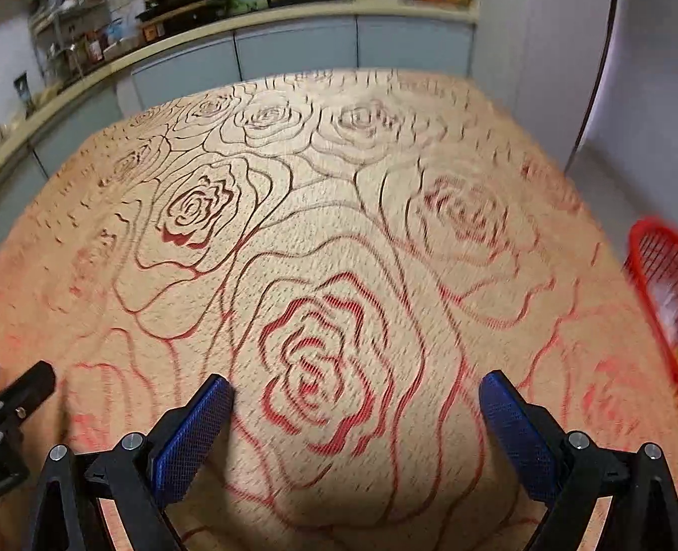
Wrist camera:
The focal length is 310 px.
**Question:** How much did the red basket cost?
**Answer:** The photo can't tell us what the basket cost.

**Question:** What depth does the camera see the cloth at 318,363 at? Reply in plain English.
**Answer:** About 115mm.

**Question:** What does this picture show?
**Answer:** A gripper with blue pads on its black fingers is over a surface covered in a gold and red rose pattern, with a kitchen counter and pale blue cabinets behind it and a red basket off to the right.

